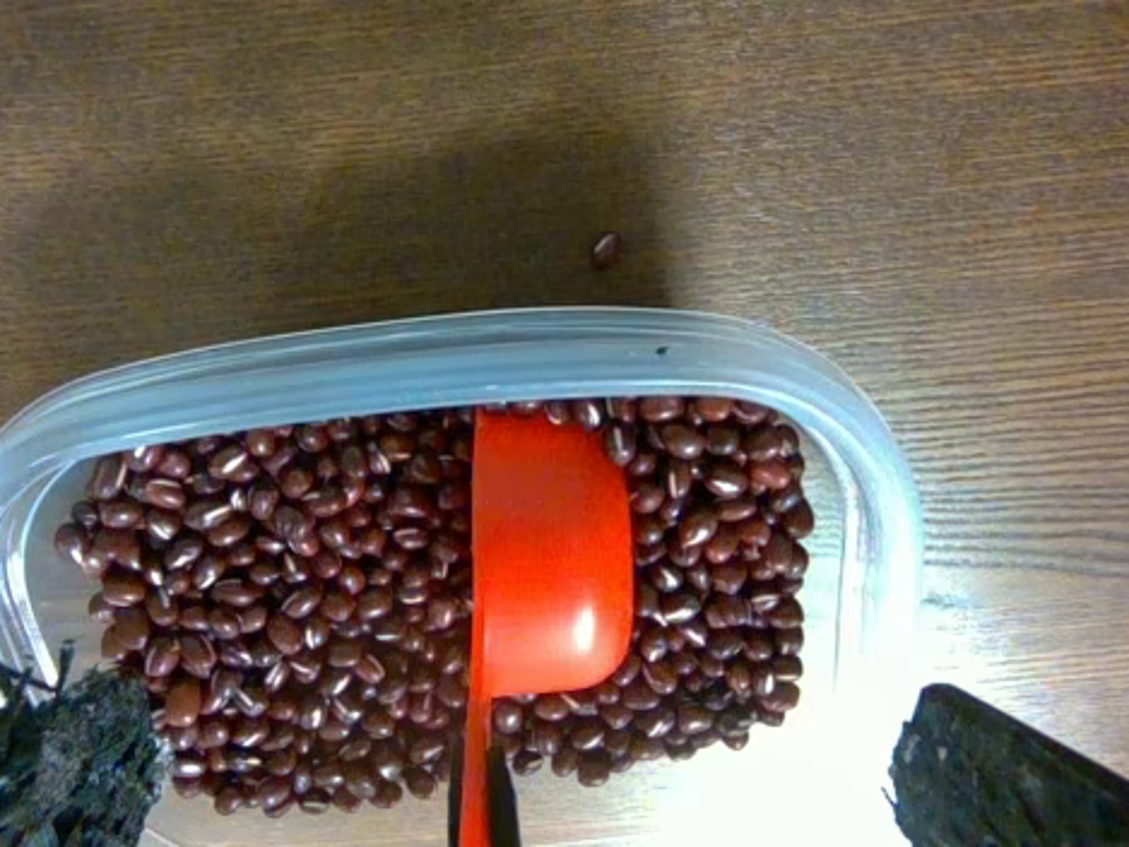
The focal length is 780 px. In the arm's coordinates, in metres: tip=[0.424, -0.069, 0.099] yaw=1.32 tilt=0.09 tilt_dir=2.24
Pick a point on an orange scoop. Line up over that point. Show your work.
Orange scoop: at (552, 501)
Where the gripper would land: (524, 545)
Offset right in the picture ≈ 0.006 m
Offset up in the picture ≈ 0.006 m
Picture right, in the arm's axes = (cos(yaw), sin(yaw)) = (cos(1.32), sin(1.32)) = (0.248, 0.969)
Picture up, in the arm's axes = (-sin(yaw), cos(yaw)) = (-0.969, 0.248)
Move = offset right × picture right + offset up × picture up = 0.006 × (0.248, 0.969) + 0.006 × (-0.969, 0.248) = (-0.004, 0.007) m
Goal = tip + move = (0.424, -0.069) + (-0.004, 0.007) = (0.420, -0.062) m
Distance to move = √((-0.004)² + 0.007²) = 0.008 m
Lined up before moving (within 0.02 m)? 0.008 < 0.02, so yes
